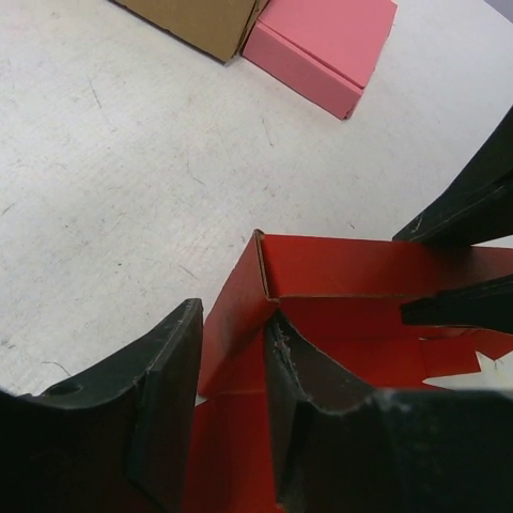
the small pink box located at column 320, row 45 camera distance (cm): 26.7
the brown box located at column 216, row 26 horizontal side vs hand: left
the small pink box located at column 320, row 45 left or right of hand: right
